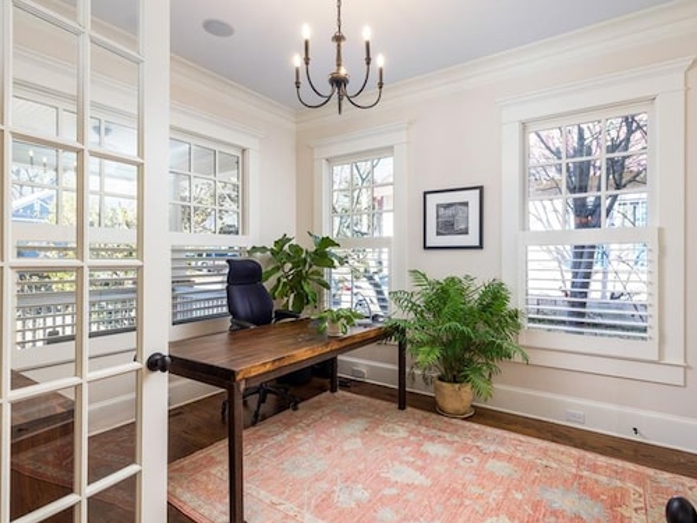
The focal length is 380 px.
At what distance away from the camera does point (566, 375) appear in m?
2.80

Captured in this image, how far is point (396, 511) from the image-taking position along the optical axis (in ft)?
6.05

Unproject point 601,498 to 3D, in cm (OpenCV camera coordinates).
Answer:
(130, 122, 190)

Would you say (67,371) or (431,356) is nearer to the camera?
(67,371)

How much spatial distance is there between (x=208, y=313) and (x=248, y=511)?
76.1 inches

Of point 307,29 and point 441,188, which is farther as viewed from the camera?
point 441,188

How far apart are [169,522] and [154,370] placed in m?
1.06

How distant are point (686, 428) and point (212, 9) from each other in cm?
409

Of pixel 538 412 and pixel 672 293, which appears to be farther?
pixel 538 412

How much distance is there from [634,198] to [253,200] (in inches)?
126

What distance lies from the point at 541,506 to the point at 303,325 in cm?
193

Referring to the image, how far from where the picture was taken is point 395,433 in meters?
2.66

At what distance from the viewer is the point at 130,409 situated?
1229 mm

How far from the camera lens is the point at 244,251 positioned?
3.80 meters

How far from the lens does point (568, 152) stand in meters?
2.87

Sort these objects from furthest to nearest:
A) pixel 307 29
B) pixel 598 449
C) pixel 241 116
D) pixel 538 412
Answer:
pixel 241 116 > pixel 538 412 > pixel 598 449 > pixel 307 29

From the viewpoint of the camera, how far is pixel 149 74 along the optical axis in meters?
1.26

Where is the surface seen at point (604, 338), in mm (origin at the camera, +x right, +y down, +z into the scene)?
(1823, 546, 2646)

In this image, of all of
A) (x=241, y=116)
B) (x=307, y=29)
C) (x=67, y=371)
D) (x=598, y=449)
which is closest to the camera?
(x=67, y=371)

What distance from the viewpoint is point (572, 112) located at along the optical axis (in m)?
2.80

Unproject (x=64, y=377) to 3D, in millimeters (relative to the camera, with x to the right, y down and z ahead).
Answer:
(-763, 313, 1055)

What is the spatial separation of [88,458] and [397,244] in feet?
9.46

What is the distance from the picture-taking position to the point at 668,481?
6.67ft
